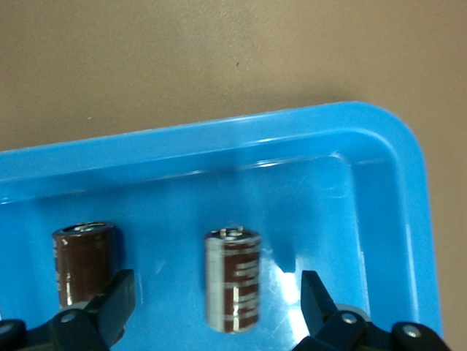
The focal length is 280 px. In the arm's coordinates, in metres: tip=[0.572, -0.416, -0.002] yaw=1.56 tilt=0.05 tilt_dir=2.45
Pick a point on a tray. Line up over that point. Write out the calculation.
Tray: at (326, 179)
Spot straight below the gripper: (218, 285)
Gap right in the image ≈ 0.064 m
Gap up in the image ≈ 0.061 m
Image right, in the arm's axes = (cos(yaw), sin(yaw)) = (cos(1.56), sin(1.56)) = (0.011, 1.000)
Image up, in the arm's axes = (-sin(yaw), cos(yaw)) = (-1.000, 0.011)
Move = gap right × image right + gap up × image up = 0.064 × (0.011, 1.000) + 0.061 × (-1.000, 0.011) = (-0.060, 0.065) m
Target = tip + move = (0.572, -0.416) + (-0.060, 0.065) = (0.512, -0.351) m
Length of the move = √((-0.060)² + 0.065²) = 0.088 m
Lined up before the move (within 0.02 m)? 0.088 ≥ 0.02, so no
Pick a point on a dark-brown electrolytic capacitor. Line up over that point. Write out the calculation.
Dark-brown electrolytic capacitor: at (83, 245)
Spot straight below the gripper: (218, 285)
Gap right in the image ≈ -0.063 m
Gap up in the image ≈ 0.032 m
Image right, in the arm's axes = (cos(yaw), sin(yaw)) = (cos(1.56), sin(1.56)) = (0.011, 1.000)
Image up, in the arm's axes = (-sin(yaw), cos(yaw)) = (-1.000, 0.011)
Move = gap right × image right + gap up × image up = -0.063 × (0.011, 1.000) + 0.032 × (-1.000, 0.011) = (-0.033, -0.063) m
Target = tip + move = (0.572, -0.416) + (-0.033, -0.063) = (0.539, -0.479) m
Length of the move = √((-0.033)² + (-0.063)²) = 0.071 m
Lined up before the move (within 0.02 m)? 0.071 ≥ 0.02, so no
